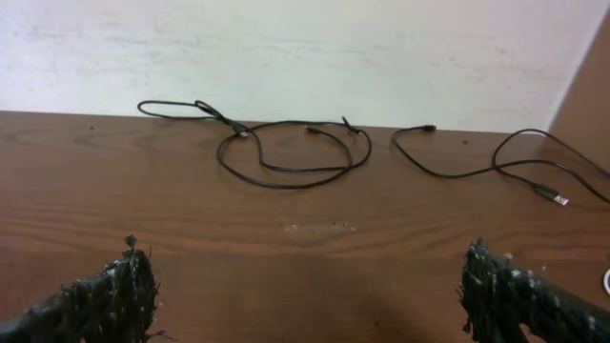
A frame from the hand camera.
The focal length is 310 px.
What is the Euclidean distance between the surface at (585, 50) and the surface at (540, 100), in inches? No need to be exact.
=> 4in
What is the Euclidean distance between the surface at (56, 17) and the surface at (391, 269), in inches? No need to be exact.
=> 25in
What is the Euclidean distance between the surface at (393, 220) and the surface at (419, 74), in inches? No need to be exact.
=> 13in
What is the distance between the camera and the surface at (585, 50), in inches? No need to be exact.
=> 23in
